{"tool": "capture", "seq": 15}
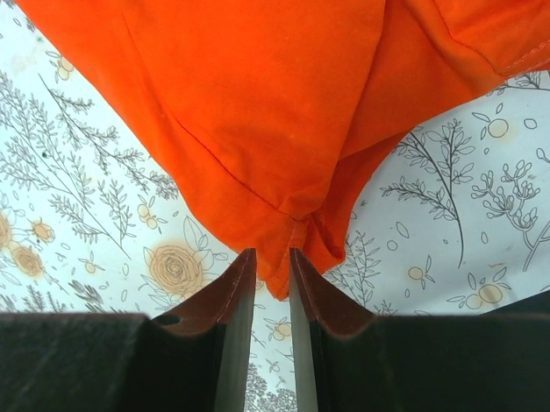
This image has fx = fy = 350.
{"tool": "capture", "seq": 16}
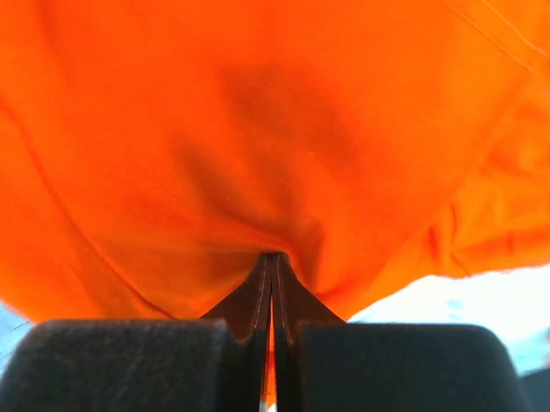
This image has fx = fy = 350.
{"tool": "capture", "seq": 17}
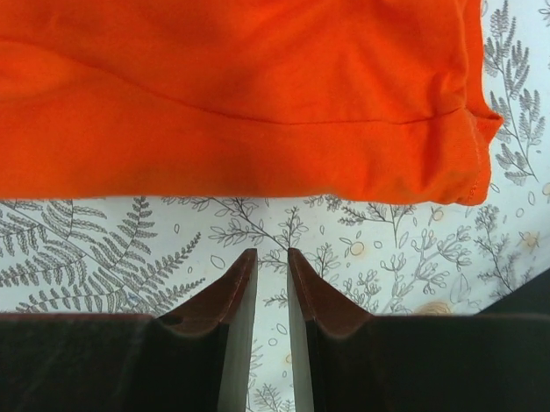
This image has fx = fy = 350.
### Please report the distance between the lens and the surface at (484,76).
0.180 meters

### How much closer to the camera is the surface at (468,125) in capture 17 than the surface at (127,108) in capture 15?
0.028 meters

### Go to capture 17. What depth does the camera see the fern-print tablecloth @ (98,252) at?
0.169 meters

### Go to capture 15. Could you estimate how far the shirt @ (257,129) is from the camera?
0.178 meters

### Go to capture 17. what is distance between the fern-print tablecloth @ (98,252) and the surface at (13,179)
0.049 meters

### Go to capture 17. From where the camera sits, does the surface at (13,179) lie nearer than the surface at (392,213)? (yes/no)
yes

